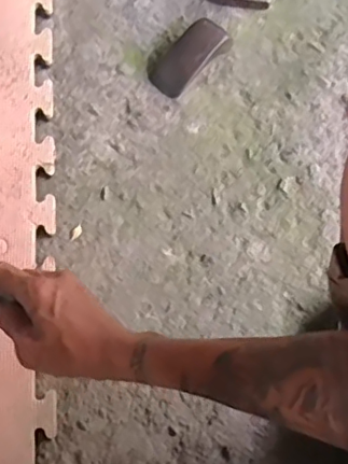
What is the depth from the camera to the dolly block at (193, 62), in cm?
81.0
